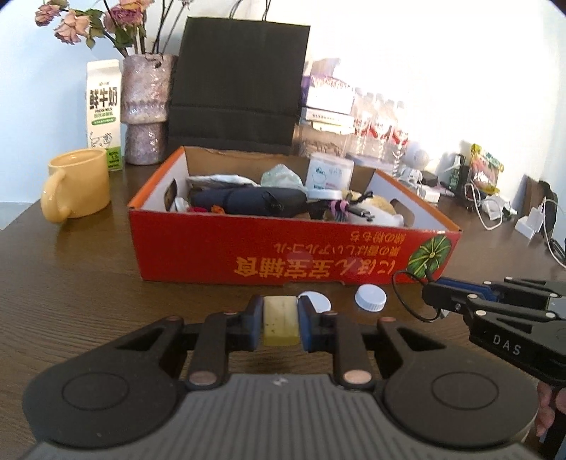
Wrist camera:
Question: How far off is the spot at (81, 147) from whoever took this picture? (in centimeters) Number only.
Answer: 54.1

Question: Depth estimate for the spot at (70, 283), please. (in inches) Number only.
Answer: 7.5

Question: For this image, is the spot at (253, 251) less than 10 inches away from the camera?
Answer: yep

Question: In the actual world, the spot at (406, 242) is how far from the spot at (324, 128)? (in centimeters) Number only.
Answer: 34.8

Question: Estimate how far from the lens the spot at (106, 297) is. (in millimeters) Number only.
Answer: 191

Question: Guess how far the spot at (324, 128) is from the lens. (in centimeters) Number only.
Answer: 50.0

